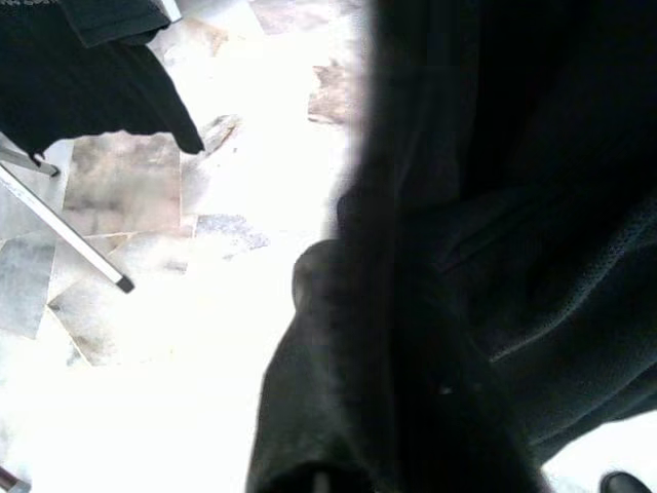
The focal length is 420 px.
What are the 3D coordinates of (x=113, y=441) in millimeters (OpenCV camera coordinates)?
(-401, 356, 757)

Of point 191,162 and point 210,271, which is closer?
point 210,271

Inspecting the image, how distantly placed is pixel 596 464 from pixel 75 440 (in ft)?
2.93

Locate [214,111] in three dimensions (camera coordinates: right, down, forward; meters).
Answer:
(-0.321, -0.367, 1.122)

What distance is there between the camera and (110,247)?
0.95m

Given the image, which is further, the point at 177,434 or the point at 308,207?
the point at 308,207

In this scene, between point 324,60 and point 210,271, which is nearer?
point 210,271

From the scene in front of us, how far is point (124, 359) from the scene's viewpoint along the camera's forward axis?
32.42 inches

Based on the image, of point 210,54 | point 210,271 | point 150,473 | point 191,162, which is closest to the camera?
point 150,473

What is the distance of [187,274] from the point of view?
89.3 centimetres

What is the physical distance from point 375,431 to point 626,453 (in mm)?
766

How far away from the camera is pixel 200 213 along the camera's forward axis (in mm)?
963

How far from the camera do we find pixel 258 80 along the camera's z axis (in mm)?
1160

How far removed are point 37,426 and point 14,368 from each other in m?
0.14

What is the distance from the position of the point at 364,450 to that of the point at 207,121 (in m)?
1.15

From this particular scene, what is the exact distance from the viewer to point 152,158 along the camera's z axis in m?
1.07

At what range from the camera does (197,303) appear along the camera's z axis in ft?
2.82

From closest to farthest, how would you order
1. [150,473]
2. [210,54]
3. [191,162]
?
1. [150,473]
2. [191,162]
3. [210,54]

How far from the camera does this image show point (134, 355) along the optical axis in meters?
0.82

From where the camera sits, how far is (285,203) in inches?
37.20

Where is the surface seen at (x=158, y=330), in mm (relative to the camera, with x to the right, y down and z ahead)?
(-354, 170, 844)

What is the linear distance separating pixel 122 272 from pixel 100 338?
14.6 centimetres

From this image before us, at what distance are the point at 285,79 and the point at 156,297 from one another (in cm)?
67.3
